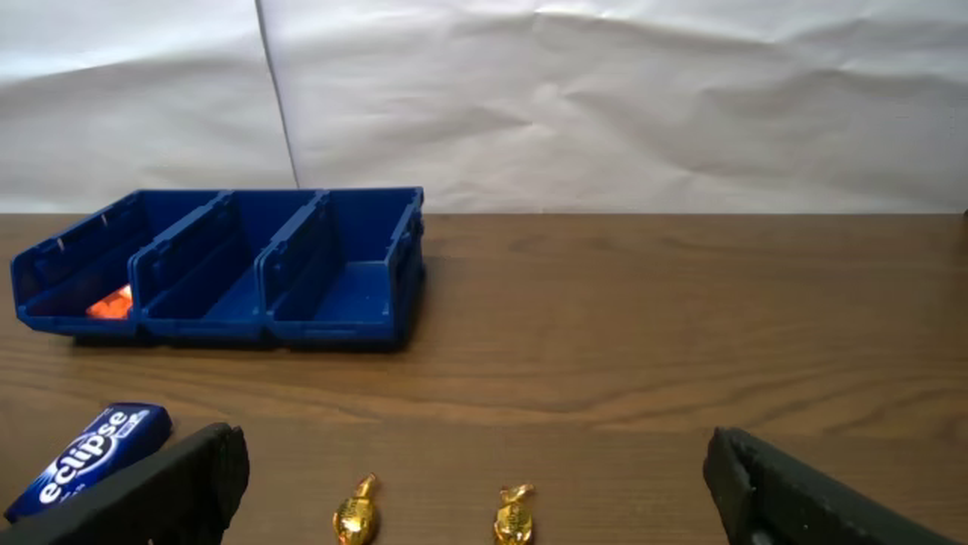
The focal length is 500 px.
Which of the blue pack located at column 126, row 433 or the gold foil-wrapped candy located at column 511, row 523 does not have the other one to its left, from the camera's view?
the blue pack
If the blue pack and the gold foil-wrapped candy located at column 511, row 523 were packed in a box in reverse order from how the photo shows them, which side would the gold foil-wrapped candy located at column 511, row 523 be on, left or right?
left
